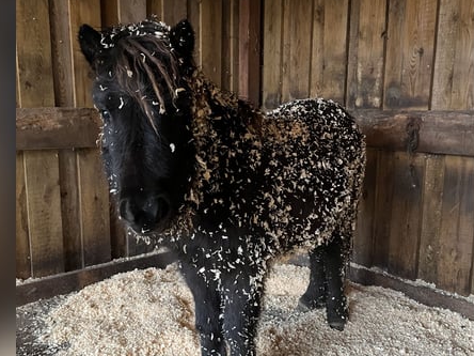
Length of the straight line joining the black pony at (225, 187) and the wooden beam at (88, 276)?
(a) 1.12 metres
(b) 0.55 metres
(a)
What's the camera's distance to the wooden beam at (88, 276)?
(a) 2.17 metres
(b) 0.75 metres
(c) 1.27 metres
(a)
depth from camera for the wooden plank at (35, 84)
(a) 1.21 metres
(b) 1.99 metres
(b)
